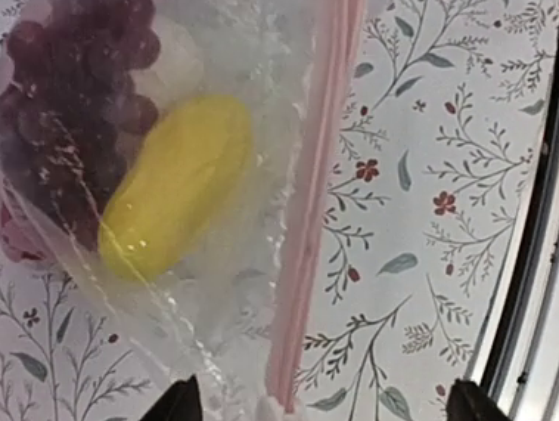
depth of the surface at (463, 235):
352 millimeters
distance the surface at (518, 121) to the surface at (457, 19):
106 millimeters
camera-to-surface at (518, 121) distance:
373 millimeters
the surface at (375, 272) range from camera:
349 millimeters
